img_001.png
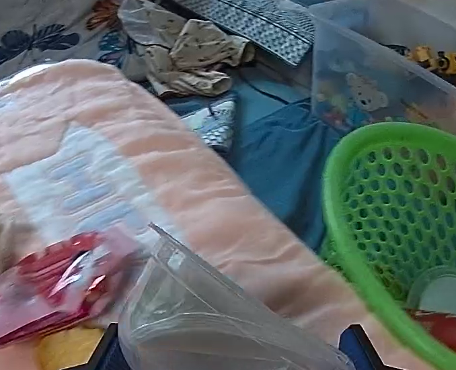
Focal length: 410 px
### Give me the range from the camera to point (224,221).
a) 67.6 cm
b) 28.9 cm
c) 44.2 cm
b

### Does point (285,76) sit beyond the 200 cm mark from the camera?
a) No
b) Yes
a

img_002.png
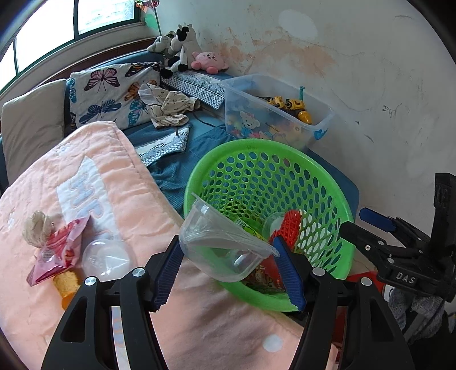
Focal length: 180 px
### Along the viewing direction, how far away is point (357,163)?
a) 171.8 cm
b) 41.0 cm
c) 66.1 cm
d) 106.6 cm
c

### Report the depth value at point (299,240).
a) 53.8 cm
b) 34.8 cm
b

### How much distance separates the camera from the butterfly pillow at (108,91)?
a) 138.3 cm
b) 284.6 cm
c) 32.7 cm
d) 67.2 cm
d

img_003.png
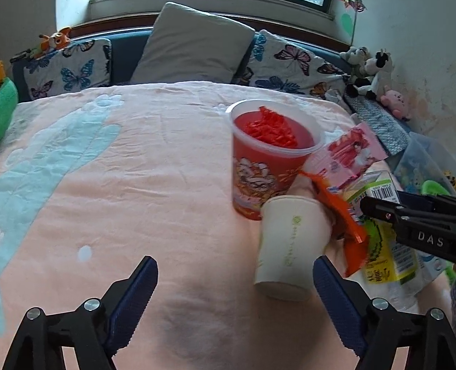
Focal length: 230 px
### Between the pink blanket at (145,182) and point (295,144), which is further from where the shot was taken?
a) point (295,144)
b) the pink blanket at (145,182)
b

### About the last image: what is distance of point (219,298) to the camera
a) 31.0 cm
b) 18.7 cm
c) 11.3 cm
b

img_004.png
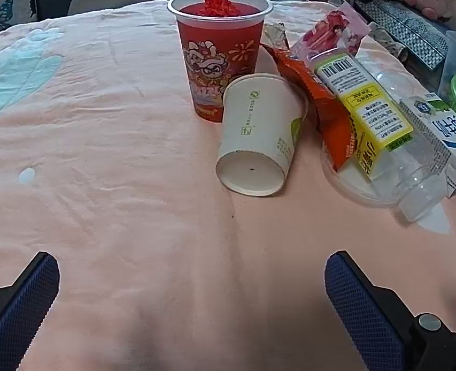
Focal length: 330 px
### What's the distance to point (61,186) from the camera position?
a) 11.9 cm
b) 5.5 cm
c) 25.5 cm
c

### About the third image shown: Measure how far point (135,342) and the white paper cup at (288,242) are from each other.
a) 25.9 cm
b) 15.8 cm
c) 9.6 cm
b

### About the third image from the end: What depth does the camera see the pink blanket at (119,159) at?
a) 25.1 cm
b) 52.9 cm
a

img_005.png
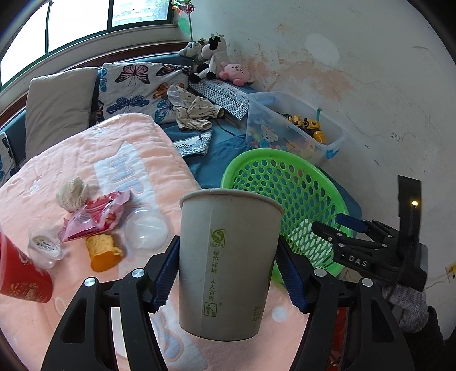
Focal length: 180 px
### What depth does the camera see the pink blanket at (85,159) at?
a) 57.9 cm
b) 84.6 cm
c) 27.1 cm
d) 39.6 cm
c

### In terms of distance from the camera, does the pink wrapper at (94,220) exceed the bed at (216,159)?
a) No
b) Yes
a

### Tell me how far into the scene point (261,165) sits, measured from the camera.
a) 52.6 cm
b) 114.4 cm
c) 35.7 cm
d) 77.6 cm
c

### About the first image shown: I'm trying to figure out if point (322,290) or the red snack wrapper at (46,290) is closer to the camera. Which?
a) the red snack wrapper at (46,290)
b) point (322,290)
a

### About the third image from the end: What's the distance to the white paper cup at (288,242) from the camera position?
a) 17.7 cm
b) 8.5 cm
a

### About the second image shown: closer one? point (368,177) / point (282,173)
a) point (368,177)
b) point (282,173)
b

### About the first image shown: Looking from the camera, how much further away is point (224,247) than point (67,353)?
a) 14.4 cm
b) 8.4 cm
b

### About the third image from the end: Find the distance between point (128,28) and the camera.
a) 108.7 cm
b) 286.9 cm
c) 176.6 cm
a

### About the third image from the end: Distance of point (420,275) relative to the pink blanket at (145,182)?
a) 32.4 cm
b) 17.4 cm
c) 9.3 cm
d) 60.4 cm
a

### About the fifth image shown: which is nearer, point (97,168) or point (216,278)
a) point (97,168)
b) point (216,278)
b

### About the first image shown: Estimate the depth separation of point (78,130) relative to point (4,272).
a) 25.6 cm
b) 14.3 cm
b

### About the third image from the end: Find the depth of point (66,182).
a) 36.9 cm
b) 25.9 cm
b

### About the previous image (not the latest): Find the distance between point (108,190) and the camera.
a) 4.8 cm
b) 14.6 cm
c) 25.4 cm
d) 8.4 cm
c

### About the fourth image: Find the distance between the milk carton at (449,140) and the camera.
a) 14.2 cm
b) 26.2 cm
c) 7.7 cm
b

